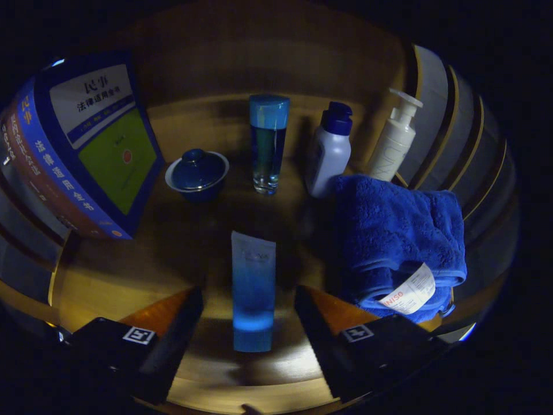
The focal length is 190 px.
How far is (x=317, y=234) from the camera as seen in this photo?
172mm

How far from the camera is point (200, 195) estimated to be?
17.1 cm

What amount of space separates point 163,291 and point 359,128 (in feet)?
1.080

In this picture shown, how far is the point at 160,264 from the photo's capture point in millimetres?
137

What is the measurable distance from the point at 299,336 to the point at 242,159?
23.3 centimetres

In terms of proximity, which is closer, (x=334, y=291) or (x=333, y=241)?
(x=334, y=291)

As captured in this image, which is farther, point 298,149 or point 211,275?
point 298,149

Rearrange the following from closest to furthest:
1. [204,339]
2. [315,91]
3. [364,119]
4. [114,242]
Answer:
1. [204,339]
2. [114,242]
3. [315,91]
4. [364,119]

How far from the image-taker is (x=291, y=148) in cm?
25.7

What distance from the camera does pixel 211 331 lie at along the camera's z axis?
113 millimetres

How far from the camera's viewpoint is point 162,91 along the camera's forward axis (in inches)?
6.23

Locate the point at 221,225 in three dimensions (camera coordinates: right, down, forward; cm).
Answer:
(-5.1, 1.9, 17.0)

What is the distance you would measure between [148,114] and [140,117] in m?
0.013

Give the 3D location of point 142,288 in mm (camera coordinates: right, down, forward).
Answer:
(-119, 85, 124)

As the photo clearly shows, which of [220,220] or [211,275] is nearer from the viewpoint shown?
[211,275]

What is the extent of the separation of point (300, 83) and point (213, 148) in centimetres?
15.6

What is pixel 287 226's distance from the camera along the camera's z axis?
0.576 ft

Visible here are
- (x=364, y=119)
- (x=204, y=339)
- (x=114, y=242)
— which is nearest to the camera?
(x=204, y=339)

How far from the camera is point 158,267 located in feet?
0.448

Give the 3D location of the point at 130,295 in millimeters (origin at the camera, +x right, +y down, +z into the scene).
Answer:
(-133, 94, 117)

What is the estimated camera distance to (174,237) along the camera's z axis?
0.507ft

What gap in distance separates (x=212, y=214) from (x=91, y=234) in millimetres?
163

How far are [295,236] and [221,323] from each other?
0.354 ft
